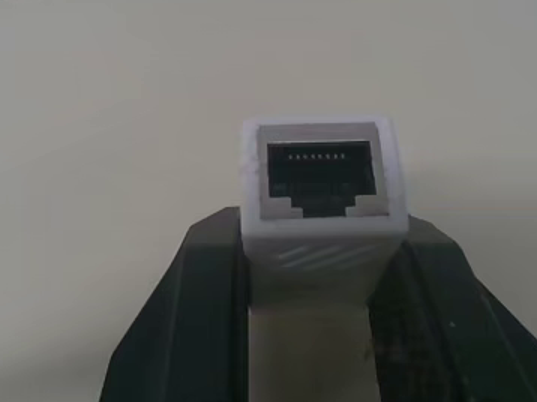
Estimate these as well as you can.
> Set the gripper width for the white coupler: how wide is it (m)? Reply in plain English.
Around 0.021 m, I'd say.
